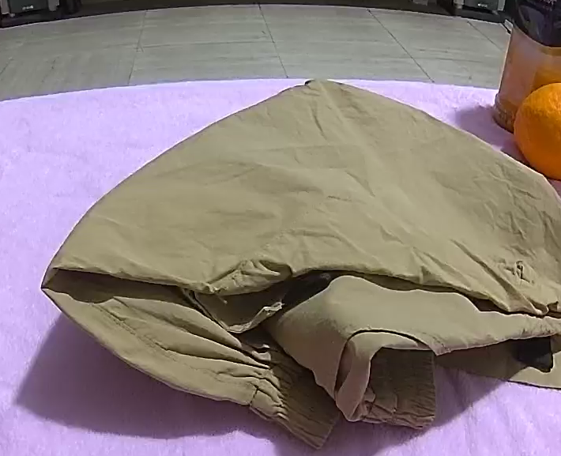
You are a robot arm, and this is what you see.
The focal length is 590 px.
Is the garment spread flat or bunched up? Bunched up
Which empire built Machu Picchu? Machu Picchu was built by the Inca Empire.
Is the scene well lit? Yes, the scene is brightly lit, with soft shadows beside the garment.
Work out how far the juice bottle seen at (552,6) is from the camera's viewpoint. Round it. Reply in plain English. Depth: 21 in.
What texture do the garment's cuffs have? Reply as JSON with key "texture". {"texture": "gathered"}
